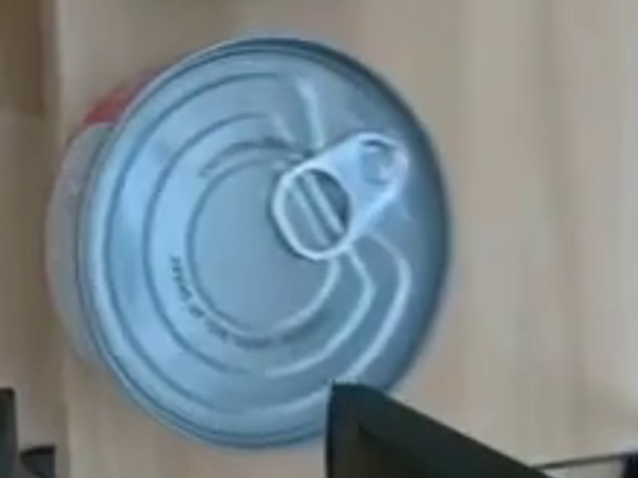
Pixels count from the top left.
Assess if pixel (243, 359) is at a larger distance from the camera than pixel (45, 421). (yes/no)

No.

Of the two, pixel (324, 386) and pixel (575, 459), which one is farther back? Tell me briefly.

Looks like pixel (575, 459).

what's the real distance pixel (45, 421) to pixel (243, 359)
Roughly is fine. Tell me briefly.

8 centimetres

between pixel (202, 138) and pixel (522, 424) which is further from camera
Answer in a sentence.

Pixel (522, 424) is the farther one.

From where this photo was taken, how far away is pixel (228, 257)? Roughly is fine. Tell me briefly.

About 20 centimetres.

